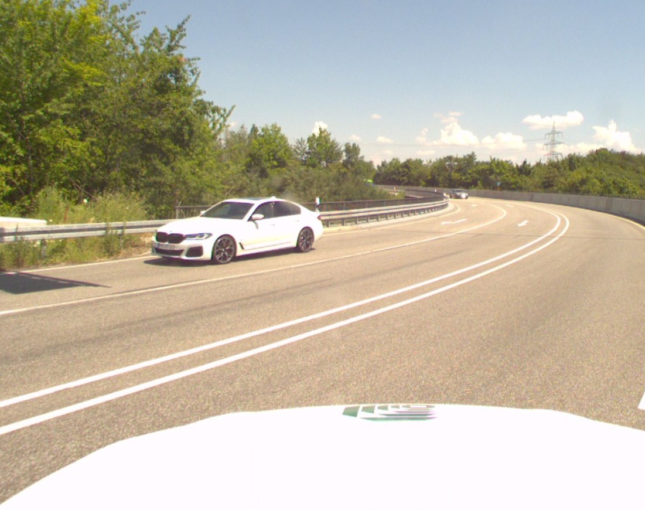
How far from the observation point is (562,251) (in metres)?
15.6

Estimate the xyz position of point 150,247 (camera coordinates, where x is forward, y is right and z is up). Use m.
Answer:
(15.88, -4.50, 0.26)

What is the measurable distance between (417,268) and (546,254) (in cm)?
493

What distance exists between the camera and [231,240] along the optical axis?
13492 millimetres

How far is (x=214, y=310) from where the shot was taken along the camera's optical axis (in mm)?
8084

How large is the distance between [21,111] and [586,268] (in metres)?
17.3

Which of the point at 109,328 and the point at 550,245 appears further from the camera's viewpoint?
the point at 550,245

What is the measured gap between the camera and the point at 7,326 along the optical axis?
7558 mm

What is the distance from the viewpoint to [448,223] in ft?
95.2

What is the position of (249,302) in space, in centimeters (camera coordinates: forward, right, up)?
(865, -101, -66)

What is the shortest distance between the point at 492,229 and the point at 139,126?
1519 cm

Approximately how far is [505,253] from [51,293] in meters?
10.7

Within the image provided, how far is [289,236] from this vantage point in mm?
15030

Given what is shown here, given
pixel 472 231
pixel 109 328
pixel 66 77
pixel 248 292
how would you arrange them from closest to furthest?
1. pixel 109 328
2. pixel 248 292
3. pixel 66 77
4. pixel 472 231

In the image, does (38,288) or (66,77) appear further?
(66,77)

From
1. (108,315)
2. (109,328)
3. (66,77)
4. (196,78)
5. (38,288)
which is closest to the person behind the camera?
(109,328)

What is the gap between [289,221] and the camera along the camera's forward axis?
1504 cm

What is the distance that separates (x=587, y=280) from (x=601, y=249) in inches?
256

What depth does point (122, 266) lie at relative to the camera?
44.7 ft

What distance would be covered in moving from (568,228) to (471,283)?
55.1 feet

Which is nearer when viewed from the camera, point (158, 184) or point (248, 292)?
point (248, 292)

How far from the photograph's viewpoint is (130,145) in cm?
2330

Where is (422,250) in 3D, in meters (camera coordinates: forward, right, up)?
(16.24, 2.96, 0.15)
